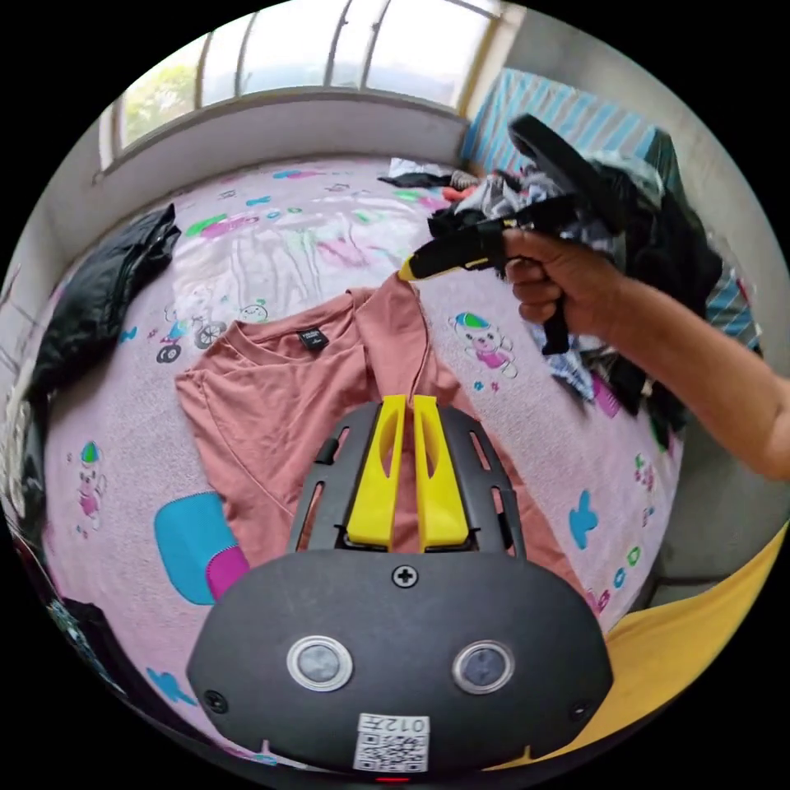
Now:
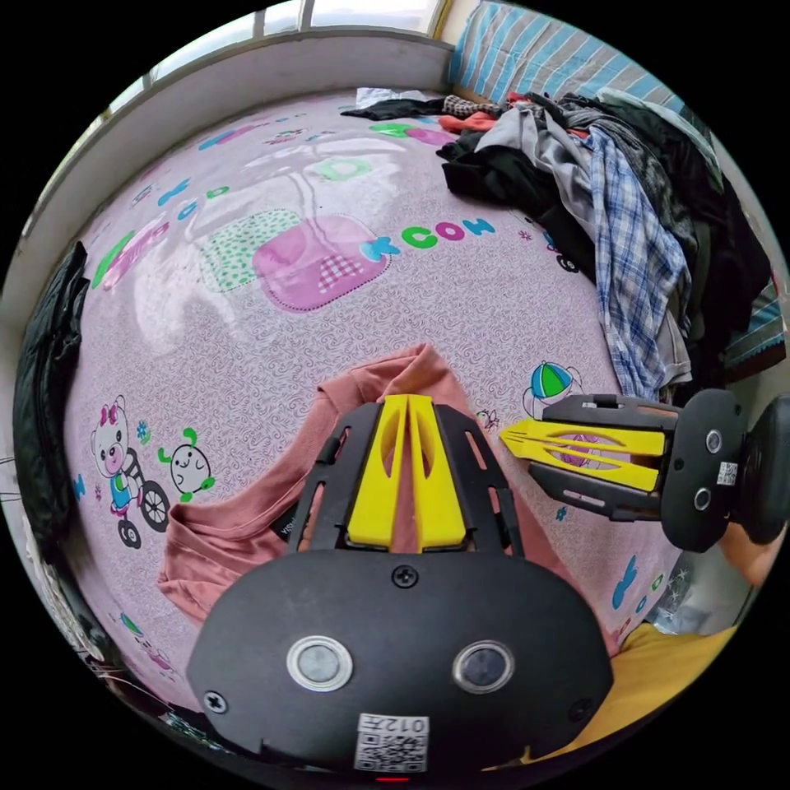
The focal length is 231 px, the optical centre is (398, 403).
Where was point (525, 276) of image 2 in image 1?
[466, 277]
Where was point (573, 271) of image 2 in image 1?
[507, 282]
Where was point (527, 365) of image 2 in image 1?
[455, 310]
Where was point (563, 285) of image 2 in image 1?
[495, 286]
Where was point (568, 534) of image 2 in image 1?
[489, 405]
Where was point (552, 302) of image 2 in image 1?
[482, 291]
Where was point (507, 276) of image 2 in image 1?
[453, 276]
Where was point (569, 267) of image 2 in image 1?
[504, 280]
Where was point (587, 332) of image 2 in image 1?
[509, 309]
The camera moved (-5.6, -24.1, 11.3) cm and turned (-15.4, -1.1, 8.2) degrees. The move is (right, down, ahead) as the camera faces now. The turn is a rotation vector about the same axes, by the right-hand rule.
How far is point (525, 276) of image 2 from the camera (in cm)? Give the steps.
In image 1: (466, 277)
Lens distortion: too large to triangulate
Estimated depth ≈ 24.6 cm
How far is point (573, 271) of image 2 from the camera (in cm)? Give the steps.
In image 1: (507, 282)
Lens distortion: too large to triangulate
Estimated depth ≈ 27.0 cm
